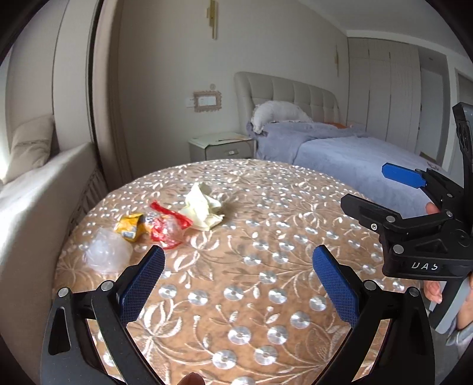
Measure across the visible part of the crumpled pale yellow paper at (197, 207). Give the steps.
Actual size ≈ 7.9 cm
Edge pixels: (185, 197), (217, 224)
Apparent size = √((217 − 185)² + (224 − 197)²) = 42 px
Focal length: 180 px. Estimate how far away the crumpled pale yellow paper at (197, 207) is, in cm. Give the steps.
Distance = focal length × actual size ÷ apparent size = 180 × 7.9 ÷ 42 = 33.9 cm
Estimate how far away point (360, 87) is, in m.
2.38
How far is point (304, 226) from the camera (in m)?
0.33
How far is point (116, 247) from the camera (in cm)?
22.9
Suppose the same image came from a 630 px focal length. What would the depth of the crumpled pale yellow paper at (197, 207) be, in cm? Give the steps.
Distance = focal length × actual size ÷ apparent size = 630 × 7.9 ÷ 42 = 118.5 cm
